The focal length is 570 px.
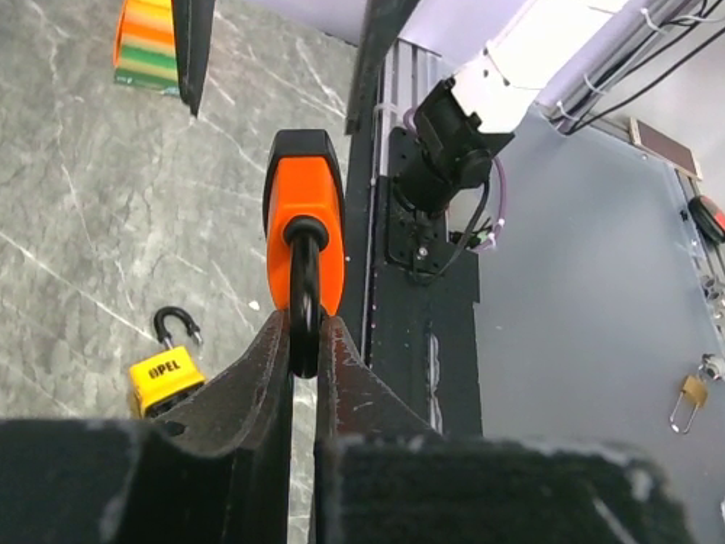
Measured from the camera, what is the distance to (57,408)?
0.39 meters

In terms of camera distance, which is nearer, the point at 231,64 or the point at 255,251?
the point at 255,251

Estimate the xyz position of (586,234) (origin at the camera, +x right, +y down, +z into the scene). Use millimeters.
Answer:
(293, -50, 756)

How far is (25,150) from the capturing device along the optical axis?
0.47 metres

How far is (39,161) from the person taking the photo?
474 millimetres

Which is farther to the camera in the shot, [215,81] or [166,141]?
[215,81]

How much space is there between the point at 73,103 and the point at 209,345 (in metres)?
0.27

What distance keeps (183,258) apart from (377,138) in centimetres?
30.2

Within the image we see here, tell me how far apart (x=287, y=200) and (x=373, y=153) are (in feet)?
1.78

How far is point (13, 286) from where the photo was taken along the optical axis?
414 mm

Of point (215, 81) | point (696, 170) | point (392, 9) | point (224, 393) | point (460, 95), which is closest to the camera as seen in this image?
point (224, 393)

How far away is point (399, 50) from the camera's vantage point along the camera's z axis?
31.23 inches

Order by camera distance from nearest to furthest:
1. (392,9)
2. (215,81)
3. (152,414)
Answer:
(392,9) → (152,414) → (215,81)

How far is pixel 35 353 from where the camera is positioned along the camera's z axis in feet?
1.31

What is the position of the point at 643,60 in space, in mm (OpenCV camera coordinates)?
(379, -287, 776)

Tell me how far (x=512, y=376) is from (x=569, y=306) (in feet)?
0.47

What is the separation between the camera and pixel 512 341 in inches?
23.64

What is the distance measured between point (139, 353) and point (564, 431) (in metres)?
0.41

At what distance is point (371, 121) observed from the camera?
696 mm

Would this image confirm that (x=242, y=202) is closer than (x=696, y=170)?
Yes

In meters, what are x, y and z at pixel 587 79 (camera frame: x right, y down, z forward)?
(0.322, -0.276, 0.818)

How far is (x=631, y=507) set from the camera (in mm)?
33

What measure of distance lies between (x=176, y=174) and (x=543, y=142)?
53.7 cm
